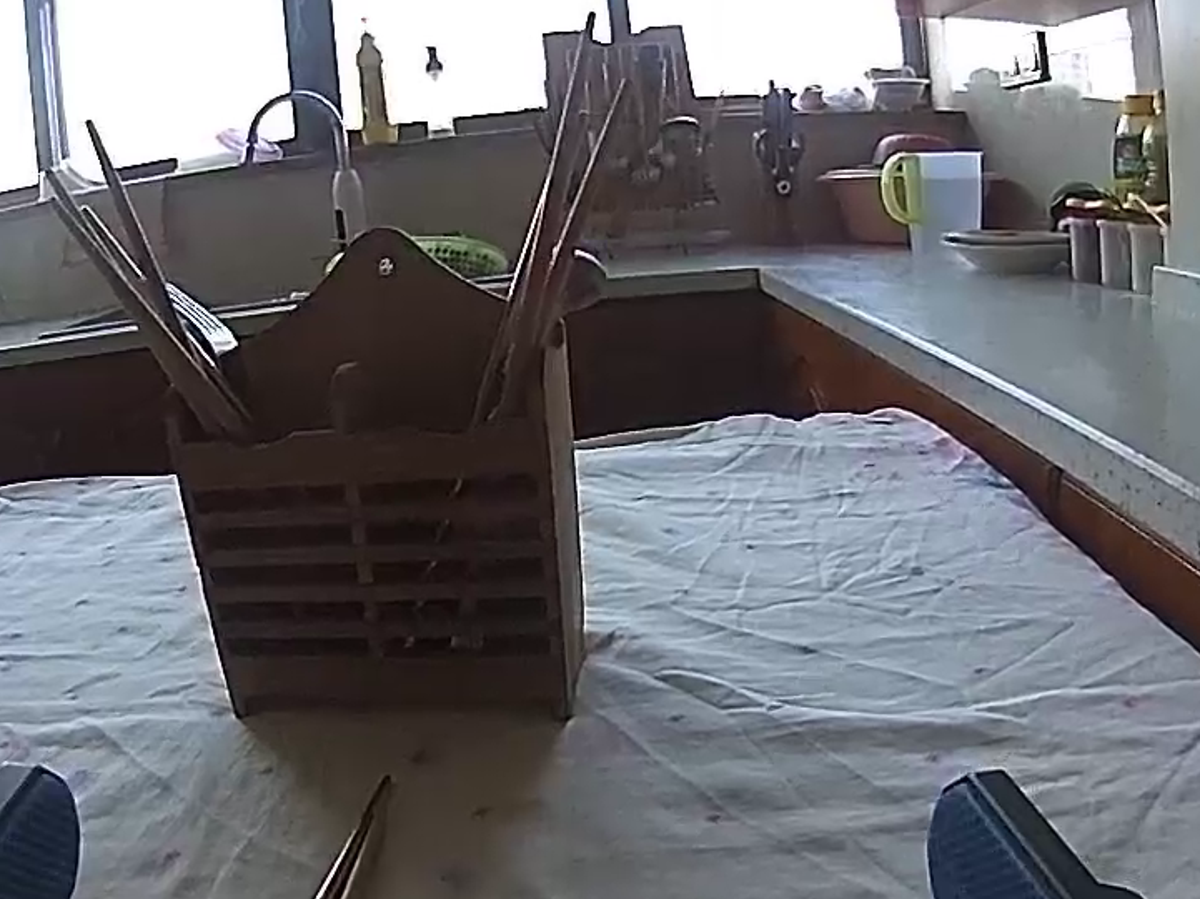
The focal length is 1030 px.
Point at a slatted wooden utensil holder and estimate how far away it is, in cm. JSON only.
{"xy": [386, 555], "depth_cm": 38.1}
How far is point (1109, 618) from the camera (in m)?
0.393
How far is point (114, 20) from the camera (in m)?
2.103
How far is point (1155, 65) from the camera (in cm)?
110.4
